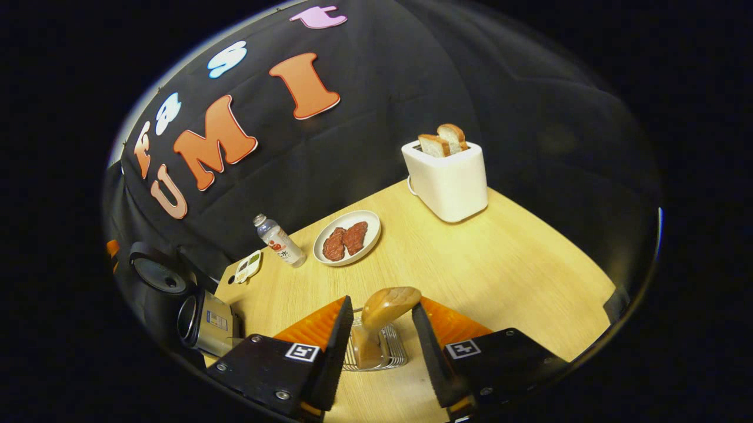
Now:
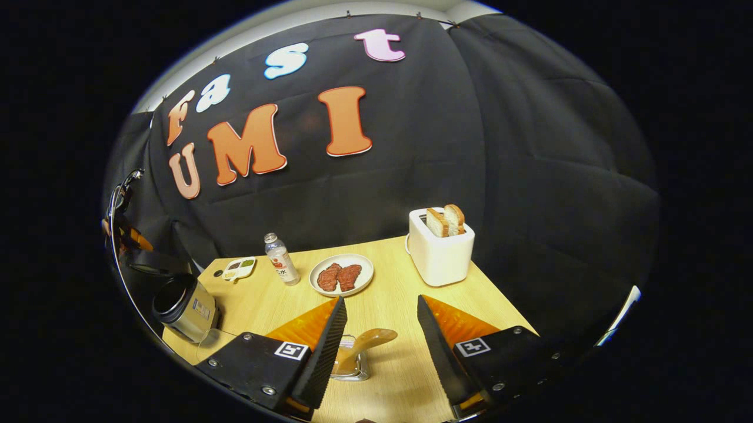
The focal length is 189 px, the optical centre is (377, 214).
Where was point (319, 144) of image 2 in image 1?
[284, 113]
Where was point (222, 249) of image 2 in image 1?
[230, 255]
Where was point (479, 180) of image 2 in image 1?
[466, 109]
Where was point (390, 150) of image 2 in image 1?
[362, 97]
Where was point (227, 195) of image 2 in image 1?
[213, 197]
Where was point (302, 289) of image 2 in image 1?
[310, 267]
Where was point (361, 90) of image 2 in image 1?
[312, 54]
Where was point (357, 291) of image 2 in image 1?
[368, 251]
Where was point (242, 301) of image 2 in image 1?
[257, 299]
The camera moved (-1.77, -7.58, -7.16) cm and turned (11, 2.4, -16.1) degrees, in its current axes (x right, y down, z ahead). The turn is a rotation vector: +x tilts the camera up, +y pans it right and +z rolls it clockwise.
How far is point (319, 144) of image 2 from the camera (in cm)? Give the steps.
Match in image 1: (284, 113)
Lens distortion: too large to triangulate
Depth ~ 63.7 cm
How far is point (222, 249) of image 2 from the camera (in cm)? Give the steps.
Match in image 1: (230, 255)
Lens distortion: too large to triangulate
Depth ~ 74.5 cm
